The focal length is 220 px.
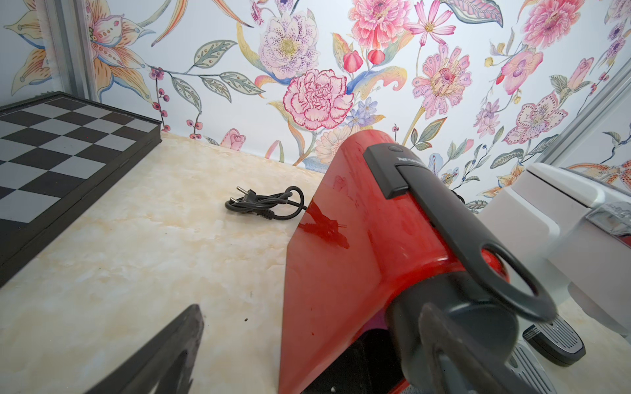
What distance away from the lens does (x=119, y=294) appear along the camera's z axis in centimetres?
21.4

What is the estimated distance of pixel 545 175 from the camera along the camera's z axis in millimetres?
267

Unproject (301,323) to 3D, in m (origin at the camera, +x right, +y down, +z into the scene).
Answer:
(-0.010, 0.112, 0.201)

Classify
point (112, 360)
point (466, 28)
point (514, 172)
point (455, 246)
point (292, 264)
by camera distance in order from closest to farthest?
point (455, 246), point (112, 360), point (292, 264), point (466, 28), point (514, 172)

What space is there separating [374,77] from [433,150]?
0.28m

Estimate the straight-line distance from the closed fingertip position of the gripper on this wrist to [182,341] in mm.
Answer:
50

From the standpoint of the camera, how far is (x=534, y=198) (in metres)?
0.28

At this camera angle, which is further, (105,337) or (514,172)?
(514,172)

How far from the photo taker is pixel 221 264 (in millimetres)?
277

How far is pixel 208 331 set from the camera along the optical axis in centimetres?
21.7

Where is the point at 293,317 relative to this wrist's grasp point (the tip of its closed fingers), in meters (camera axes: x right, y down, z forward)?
(-0.020, 0.068, 0.129)

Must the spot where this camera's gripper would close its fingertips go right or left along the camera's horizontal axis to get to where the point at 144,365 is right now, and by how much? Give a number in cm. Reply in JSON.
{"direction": "left", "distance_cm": 4.9}

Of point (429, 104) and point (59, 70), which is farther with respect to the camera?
point (429, 104)

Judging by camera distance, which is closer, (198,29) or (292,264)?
(292,264)

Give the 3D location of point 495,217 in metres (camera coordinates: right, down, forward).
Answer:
(0.260, 0.033, 0.314)

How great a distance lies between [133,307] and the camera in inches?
8.27

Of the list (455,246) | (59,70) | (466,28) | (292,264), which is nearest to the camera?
(455,246)

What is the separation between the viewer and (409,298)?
11.3 centimetres

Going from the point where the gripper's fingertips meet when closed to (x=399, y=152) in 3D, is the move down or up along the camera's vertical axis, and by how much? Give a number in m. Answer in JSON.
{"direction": "up", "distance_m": 0.082}

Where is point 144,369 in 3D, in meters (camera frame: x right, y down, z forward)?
(-0.048, 0.048, 0.063)

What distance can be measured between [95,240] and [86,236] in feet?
0.04

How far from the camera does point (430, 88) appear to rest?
0.53 meters

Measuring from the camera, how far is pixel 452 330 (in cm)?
7.7

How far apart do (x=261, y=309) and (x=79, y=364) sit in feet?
0.48

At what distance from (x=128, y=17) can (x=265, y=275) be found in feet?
1.55

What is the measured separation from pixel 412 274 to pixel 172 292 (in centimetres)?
23.9

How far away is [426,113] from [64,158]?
0.68 metres
